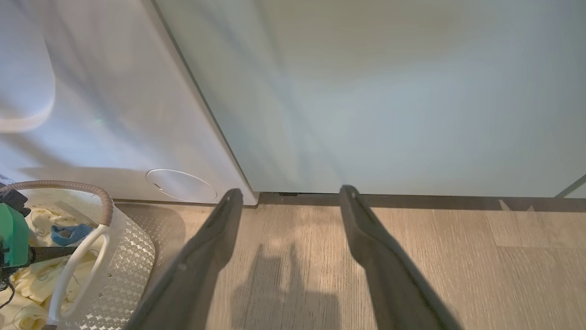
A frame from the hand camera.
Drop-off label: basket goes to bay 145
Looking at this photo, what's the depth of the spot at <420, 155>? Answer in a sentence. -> Along the camera's viewing axis, the spot at <420, 155> is 256 millimetres out.
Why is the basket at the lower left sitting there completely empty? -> It isn't empty, as it holds a pile of fabric items.
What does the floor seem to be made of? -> The floor seems to be made of wood or wood-look planks.
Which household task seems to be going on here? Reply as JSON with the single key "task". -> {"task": "doing laundry"}
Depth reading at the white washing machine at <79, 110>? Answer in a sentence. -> From where the picture was taken, the white washing machine at <79, 110> is about 248 millimetres away.
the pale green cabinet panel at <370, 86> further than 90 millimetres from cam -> yes
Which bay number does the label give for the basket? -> The label gives bay 145 for the basket.
